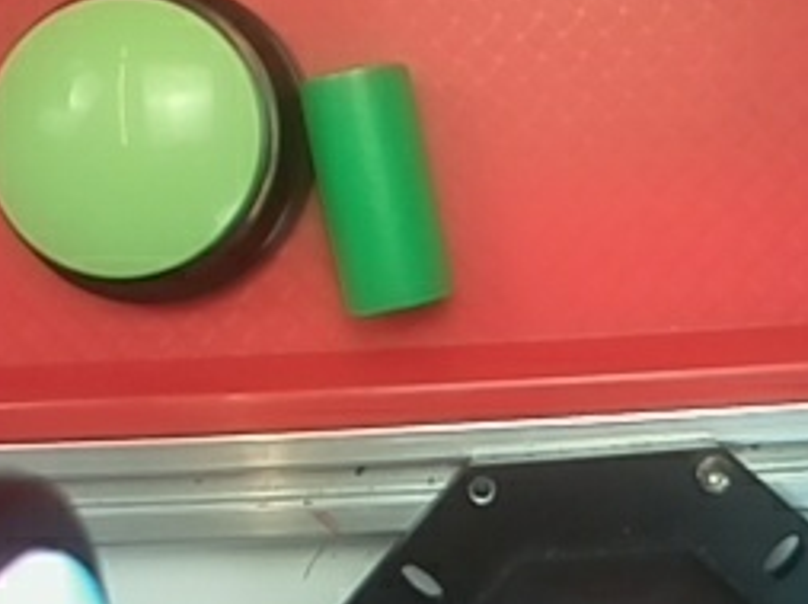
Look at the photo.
- How far should the jaws open to grab the green button? In inches, please. Tell me briefly.
- A gripper closing on the green button needs an opening of about 2.7 inches.
- distance camera the green button
In inches, please. Tell me briefly.
- The camera sees the green button at a depth of 9.9 inches.
